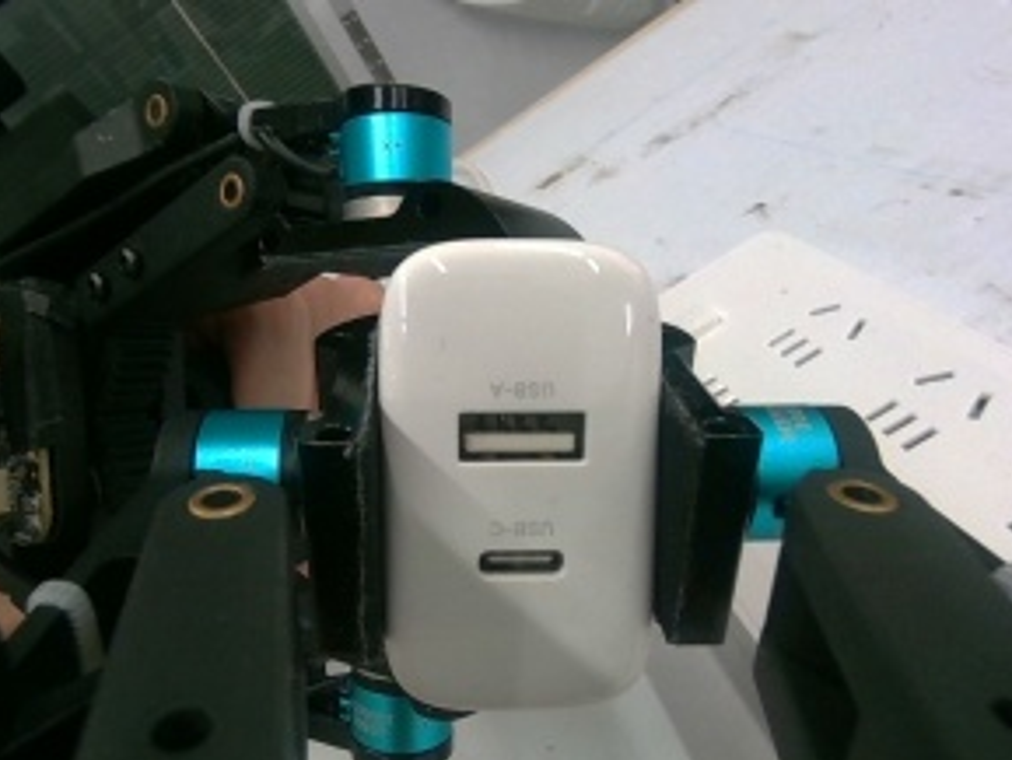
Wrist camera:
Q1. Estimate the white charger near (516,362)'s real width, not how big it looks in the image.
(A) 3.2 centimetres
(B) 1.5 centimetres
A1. (A) 3.2 centimetres

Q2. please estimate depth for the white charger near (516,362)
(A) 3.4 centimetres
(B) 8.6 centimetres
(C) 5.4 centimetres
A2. (B) 8.6 centimetres

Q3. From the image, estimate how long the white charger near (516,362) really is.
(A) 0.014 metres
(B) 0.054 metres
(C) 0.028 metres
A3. (B) 0.054 metres

